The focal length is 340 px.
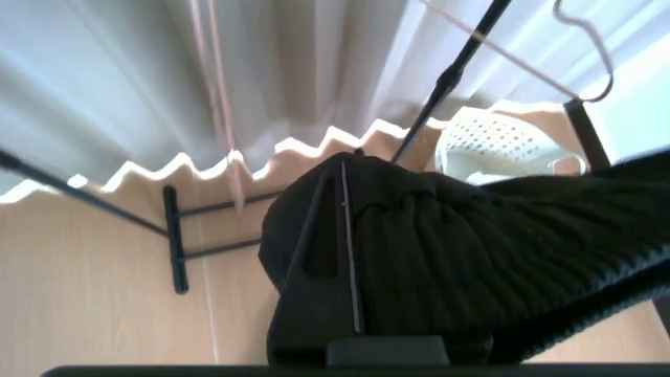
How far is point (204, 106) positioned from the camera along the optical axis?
3.142ft

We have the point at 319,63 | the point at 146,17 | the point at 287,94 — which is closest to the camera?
the point at 146,17

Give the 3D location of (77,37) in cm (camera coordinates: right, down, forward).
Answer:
(-50.4, -29.7, 66.9)

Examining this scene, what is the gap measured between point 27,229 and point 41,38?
0.931 meters

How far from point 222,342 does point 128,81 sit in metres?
0.884

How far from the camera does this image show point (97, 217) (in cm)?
126.7

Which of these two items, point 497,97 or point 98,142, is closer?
point 98,142

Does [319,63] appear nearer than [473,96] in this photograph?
Yes

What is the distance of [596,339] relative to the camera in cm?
130.8

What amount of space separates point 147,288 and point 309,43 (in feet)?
3.326

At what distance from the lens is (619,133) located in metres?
1.361

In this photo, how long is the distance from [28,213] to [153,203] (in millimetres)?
450

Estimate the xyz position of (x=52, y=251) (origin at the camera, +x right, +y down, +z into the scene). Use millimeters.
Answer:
(-1012, 235, 1219)

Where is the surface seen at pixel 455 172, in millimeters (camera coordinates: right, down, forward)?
(495, -61, 1367)

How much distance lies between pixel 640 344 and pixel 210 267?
167.8 centimetres

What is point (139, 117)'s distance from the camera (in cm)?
97.0

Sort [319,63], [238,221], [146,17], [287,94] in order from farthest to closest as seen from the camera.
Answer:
[238,221] → [287,94] → [319,63] → [146,17]

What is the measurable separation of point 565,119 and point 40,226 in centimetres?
222.9

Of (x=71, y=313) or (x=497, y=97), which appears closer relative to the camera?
(x=71, y=313)

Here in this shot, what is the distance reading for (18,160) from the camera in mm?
546

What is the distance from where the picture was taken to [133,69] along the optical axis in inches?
29.07

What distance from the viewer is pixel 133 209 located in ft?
4.194

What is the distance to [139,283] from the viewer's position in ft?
3.978
